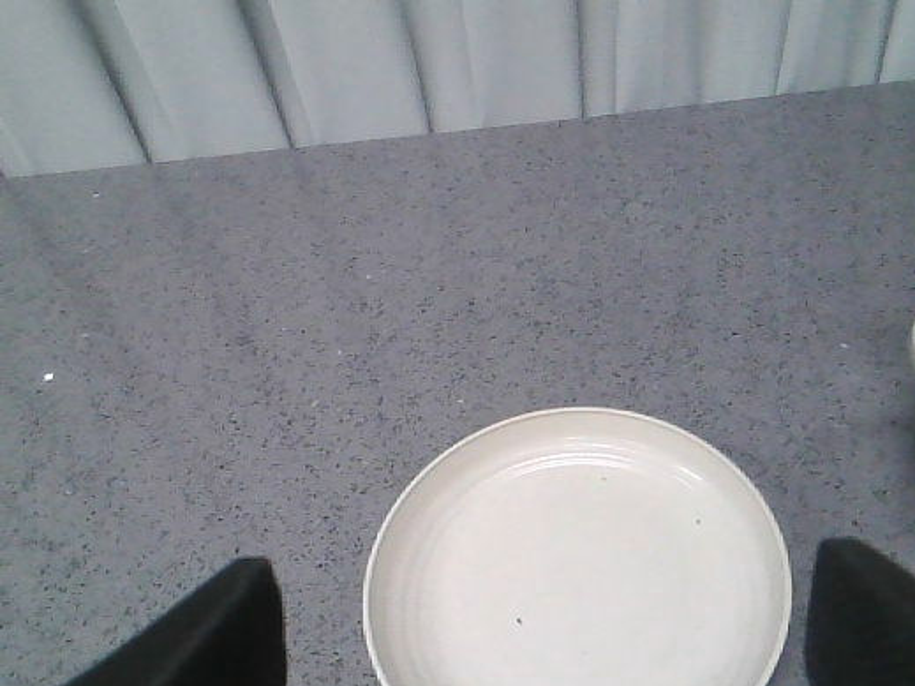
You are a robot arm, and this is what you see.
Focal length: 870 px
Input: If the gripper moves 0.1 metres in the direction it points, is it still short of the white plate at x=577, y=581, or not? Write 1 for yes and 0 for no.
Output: 1
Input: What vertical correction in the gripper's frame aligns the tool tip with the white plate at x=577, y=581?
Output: down: 0.168 metres
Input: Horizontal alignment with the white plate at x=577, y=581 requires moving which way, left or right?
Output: right
